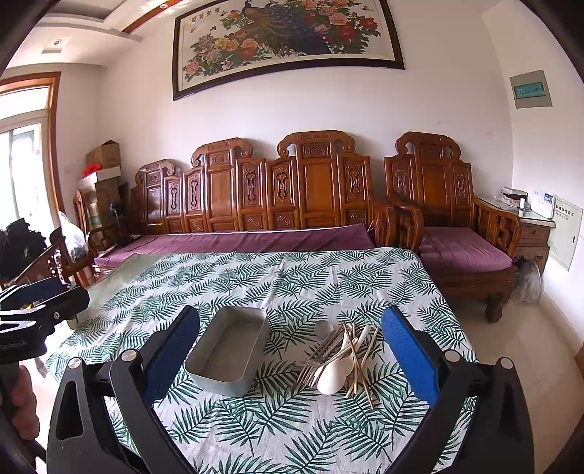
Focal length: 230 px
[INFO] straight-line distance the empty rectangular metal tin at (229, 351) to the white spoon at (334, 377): 0.231 metres
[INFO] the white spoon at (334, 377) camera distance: 0.331 metres
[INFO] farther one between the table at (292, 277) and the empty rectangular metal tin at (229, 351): The table
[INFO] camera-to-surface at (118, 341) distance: 0.436 metres
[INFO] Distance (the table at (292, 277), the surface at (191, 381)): 0.440 metres
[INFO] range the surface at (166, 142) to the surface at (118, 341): 1.717 metres
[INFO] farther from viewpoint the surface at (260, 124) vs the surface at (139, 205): The surface at (139, 205)
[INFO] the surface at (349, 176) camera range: 1.370 metres
